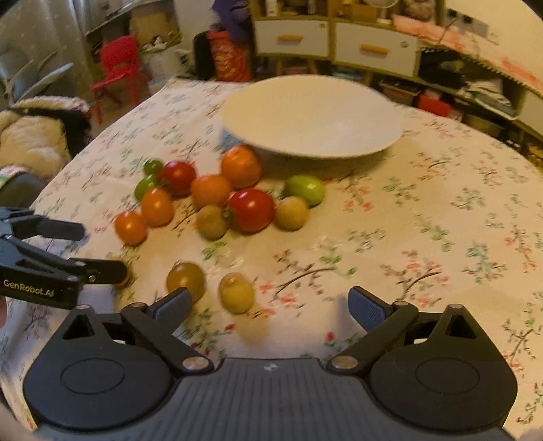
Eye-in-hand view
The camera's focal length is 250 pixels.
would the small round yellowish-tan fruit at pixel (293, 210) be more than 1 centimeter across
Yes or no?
Yes

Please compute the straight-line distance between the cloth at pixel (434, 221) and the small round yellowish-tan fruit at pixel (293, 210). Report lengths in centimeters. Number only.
13.2

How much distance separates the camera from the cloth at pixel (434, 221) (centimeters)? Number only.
19.6

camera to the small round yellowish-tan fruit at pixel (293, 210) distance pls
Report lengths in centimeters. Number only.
19.6

